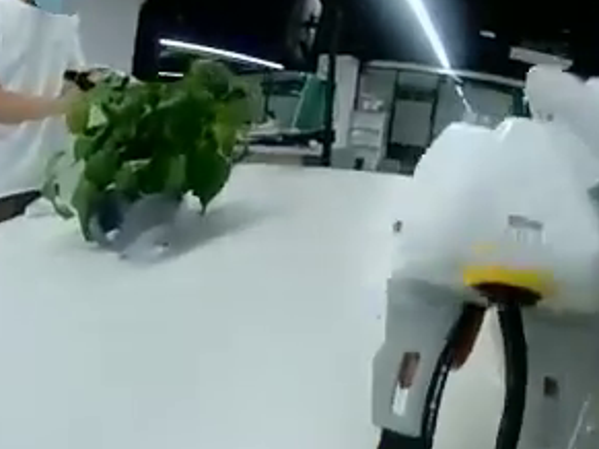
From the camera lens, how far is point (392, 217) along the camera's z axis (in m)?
0.931

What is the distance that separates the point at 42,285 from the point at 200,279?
9.47 inches

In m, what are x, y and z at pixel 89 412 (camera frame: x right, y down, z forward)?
(-0.164, 0.125, 0.278)

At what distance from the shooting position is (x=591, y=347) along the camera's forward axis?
13.7 centimetres

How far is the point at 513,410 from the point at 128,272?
1.732 ft

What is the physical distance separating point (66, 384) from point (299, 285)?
292 mm

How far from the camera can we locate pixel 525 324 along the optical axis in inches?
5.95

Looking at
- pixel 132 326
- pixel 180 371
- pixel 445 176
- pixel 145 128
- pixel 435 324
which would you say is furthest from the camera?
pixel 145 128

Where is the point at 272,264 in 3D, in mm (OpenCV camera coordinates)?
(-36, 54, 590)

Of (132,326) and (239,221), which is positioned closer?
(132,326)

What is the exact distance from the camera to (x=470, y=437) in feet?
0.822

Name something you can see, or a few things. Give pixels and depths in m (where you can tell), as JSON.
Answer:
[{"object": "potted green plant", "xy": [151, 147], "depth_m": 0.649}, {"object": "person", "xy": [13, 73]}]

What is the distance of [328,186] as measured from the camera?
130.1 cm

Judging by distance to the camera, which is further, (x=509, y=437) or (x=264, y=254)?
(x=264, y=254)

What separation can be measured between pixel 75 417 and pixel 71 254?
456mm

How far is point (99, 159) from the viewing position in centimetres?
63.4

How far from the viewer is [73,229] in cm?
83.2

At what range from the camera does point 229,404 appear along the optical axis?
0.293 m
